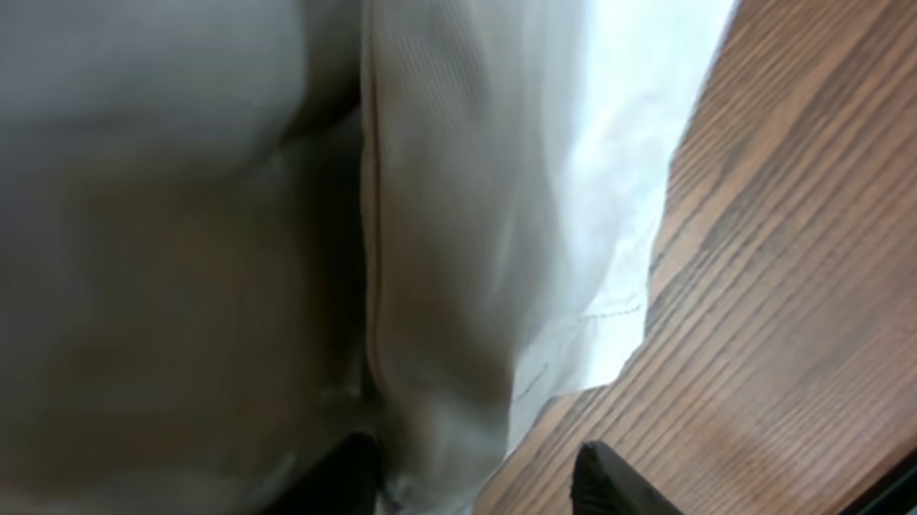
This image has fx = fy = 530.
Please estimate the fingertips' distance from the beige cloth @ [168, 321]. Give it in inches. 5.1 inches from the fingertips.
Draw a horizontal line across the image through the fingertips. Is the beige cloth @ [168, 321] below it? No.
